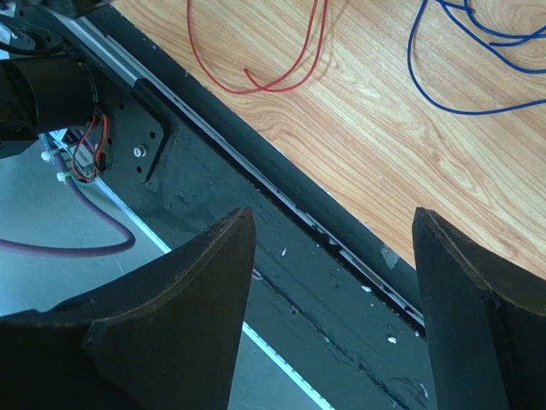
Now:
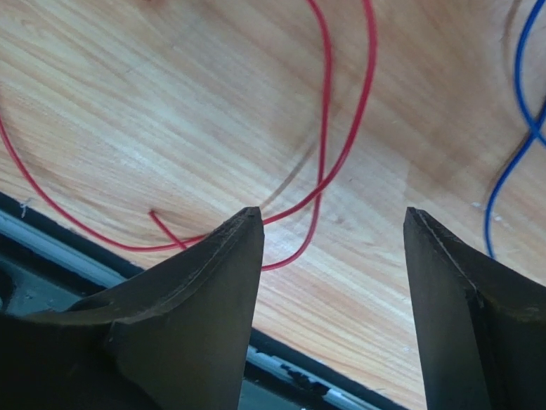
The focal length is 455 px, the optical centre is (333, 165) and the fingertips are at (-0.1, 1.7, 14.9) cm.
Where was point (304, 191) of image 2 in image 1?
[318, 46]
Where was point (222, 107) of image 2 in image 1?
out of view
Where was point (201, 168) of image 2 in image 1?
[271, 37]
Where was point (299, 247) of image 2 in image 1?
[305, 77]
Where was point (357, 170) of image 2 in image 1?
[344, 29]
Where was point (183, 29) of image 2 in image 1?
out of view
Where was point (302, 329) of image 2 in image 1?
[317, 160]
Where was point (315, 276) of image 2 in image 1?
[324, 110]
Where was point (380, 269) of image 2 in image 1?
[360, 102]
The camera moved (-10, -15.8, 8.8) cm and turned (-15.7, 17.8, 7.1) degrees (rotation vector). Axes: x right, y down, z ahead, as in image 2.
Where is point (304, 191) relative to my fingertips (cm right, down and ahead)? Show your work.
Match in image 1: (318, 46)
Lens distortion: small
Corrected for the turn = (318, 46) rotated by (15.7, -17.8, -7.1) degrees = (131, -104)
Disparity in y = -104 - 191 = -295 px
Pixels from centre = -104 - 165 = -269 px
Depth = (focal length * move down - pixels from centre * move ahead) / disparity = (455 * (-15.8) - (-269) * 8.8) / (-295) = (-7189 - (-2367.2)) / (-295) = -4821.8 / (-295) = 16.3 cm
Right of the camera = (x - centre x) * depth / focal length = (304 - 333) * 16.3 / 455 = -1.0 cm
Down from the camera = (y - centre y) * depth / focal length = (191 - 165) * 16.3 / 455 = 0.9 cm
Offset = (right, down, depth) - fingertips = (-1.0, 0.9, 16.3) - (-0.1, 1.7, 14.9) = (-0.9, -0.8, 1.4) cm
Between the fingers? maybe
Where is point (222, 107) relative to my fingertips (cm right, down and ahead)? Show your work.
Match in image 1: out of view, so can't triangulate
Depth ~ 14.9 cm
Right of the camera = (x - centre x) * depth / focal length = (222 - 333) * 14.9 / 455 = -3.6 cm
Down from the camera = (y - centre y) * depth / focal length = (107 - 165) * 14.9 / 455 = -1.9 cm
Offset = (right, down, depth) - fingertips = (-3.6, -1.9, 14.9) - (-0.1, 1.7, 14.9) = (-3.5, -3.6, 0.0) cm
Between the fingers? no
